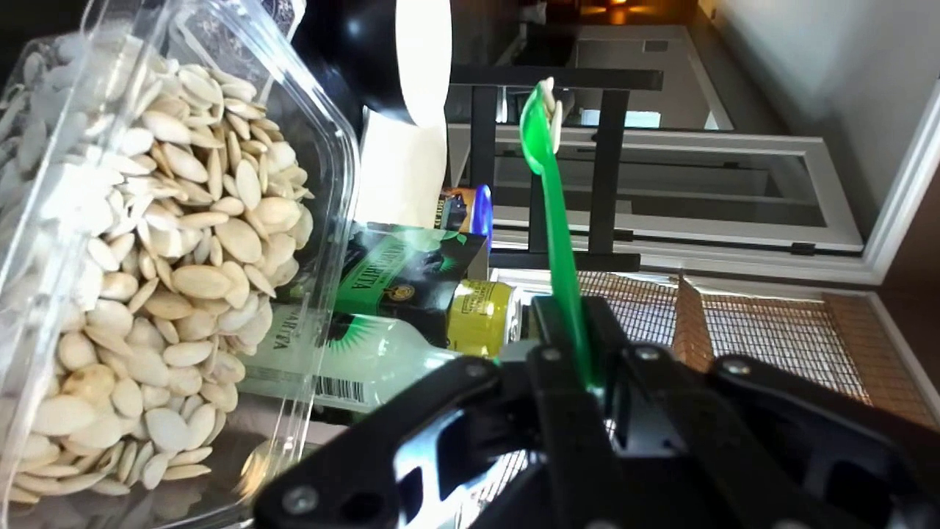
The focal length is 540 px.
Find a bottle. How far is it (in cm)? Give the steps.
Position in the image: (377, 355)
Opposite edges: (343, 408), (357, 315)
Apparent span = √((357 - 343)² + (408 - 315)²) = 94 px
Actual span ≈ 4.5 cm
Distance from the camera = focal length × actual span / apparent span = 540 × 4.5 / 94 = 25.9 cm
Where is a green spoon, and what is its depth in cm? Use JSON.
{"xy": [569, 289], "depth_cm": 16.1}
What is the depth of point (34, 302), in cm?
14.4
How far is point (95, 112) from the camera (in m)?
0.149
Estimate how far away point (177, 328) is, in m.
0.198
